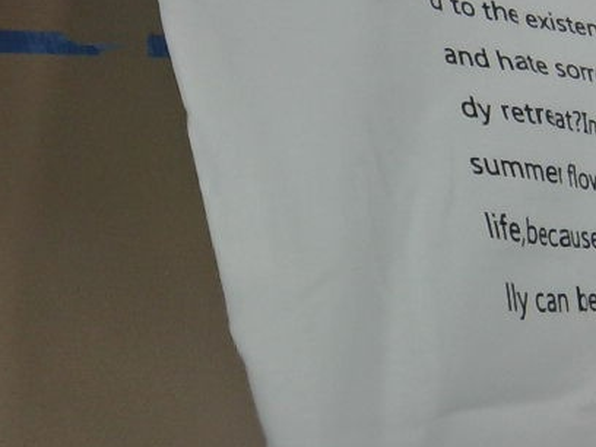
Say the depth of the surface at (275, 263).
8.6 inches.

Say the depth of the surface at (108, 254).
12.2 inches.

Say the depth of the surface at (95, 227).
12.1 inches.

